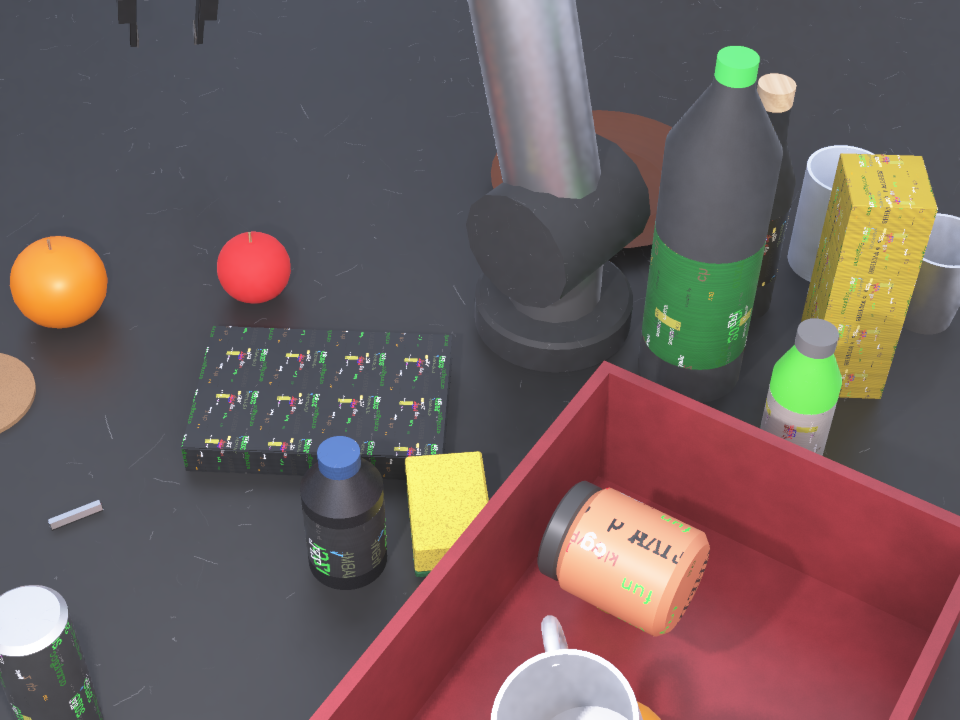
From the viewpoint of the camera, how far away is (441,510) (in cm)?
106.7

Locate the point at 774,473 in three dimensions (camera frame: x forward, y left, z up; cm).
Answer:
(102.1, -21.2, -8.2)

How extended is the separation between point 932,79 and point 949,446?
1.804 feet

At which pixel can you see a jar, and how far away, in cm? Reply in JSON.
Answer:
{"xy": [623, 557], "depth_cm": 92.5}

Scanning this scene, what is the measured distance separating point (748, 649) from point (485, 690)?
192mm

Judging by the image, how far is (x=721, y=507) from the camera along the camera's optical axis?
1.076 metres

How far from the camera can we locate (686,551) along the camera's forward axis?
0.921 metres

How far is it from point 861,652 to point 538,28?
0.512m

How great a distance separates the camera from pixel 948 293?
121.8cm

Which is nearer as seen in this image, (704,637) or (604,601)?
(604,601)

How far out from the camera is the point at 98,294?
123.1 cm

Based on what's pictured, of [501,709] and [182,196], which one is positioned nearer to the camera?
[501,709]

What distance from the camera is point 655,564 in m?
0.918

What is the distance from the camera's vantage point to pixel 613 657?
1014mm

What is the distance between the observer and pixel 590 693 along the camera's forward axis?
0.868 m

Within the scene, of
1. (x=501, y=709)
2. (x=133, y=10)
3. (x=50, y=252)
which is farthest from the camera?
(x=133, y=10)

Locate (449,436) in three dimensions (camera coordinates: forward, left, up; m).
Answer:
(1.168, 0.025, -0.063)

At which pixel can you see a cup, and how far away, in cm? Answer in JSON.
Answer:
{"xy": [937, 280], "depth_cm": 120.7}

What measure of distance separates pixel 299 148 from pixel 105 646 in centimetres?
60.7
